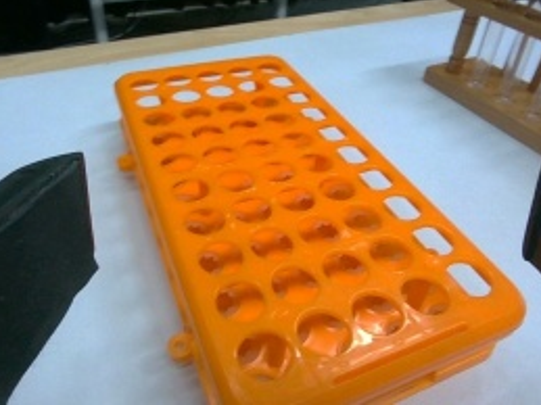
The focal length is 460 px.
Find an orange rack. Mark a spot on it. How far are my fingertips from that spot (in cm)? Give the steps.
Where the fingertips would meet: at (303, 185), depth ~ 11.4 cm
Orange rack: at (343, 299), depth ~ 17.1 cm
Forward = object depth - fingertip depth = 17.1 - 11.4 = 5.7 cm
Right of the fingertips ~ 2.0 cm
Down from the fingertips ~ 4.7 cm
Total distance = sqrt(forward**2 + right**2 + down**2) = sqrt(5.7**2 + 2.0**2 + 4.7**2) = 7.7 cm
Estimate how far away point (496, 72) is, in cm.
42.3
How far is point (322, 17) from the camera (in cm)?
61.8
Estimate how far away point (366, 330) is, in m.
0.16
